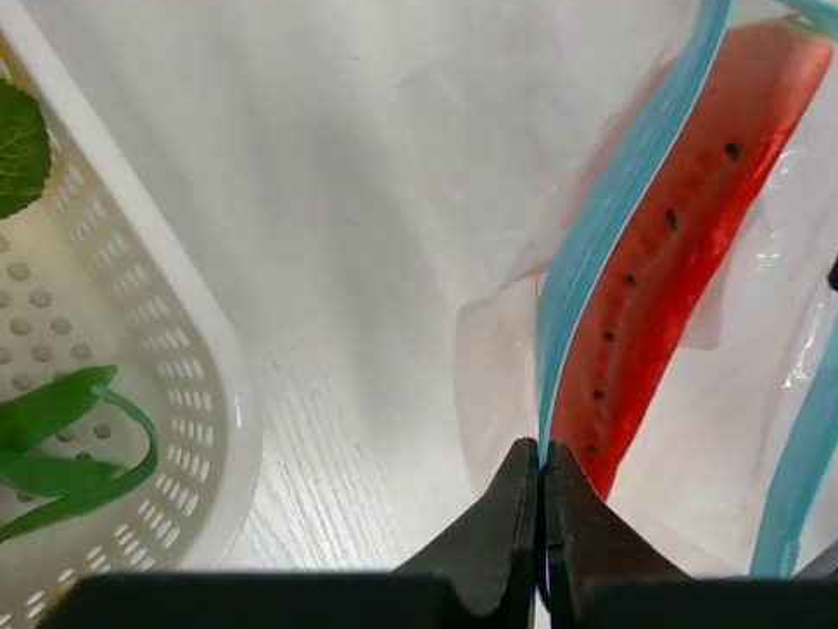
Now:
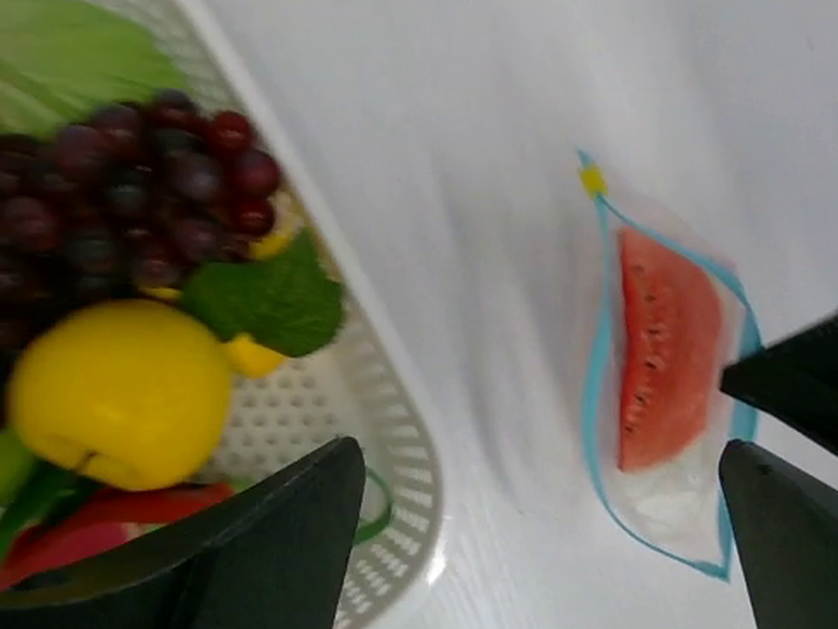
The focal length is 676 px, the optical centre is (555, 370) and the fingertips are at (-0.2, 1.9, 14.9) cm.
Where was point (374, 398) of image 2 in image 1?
[125, 294]
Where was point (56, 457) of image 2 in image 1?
out of view
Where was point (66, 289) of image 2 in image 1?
out of view
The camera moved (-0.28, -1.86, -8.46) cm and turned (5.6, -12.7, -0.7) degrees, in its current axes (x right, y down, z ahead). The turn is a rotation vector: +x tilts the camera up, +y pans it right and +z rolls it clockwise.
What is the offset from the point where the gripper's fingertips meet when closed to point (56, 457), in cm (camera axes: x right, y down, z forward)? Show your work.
Match in image 1: out of view, so can't triangulate
Estimated depth: about 26.4 cm
Right of the camera: about -19.8 cm
Down from the camera: about 3.4 cm
From the fingertips = (right, down, depth) - fingertips = (-19.8, 3.4, 26.4) - (-0.2, 1.9, 14.9) = (-19.6, 1.5, 11.5) cm
Between the fingers? no
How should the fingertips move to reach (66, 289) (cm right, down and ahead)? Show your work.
Match in image 1: out of view, so can't triangulate
Estimated depth: about 26.5 cm
Right of the camera: about -19.5 cm
Down from the camera: about -3.2 cm
From the fingertips = (right, down, depth) - fingertips = (-19.5, -3.2, 26.5) - (-0.2, 1.9, 14.9) = (-19.3, -5.1, 11.6) cm
Between the fingers? no
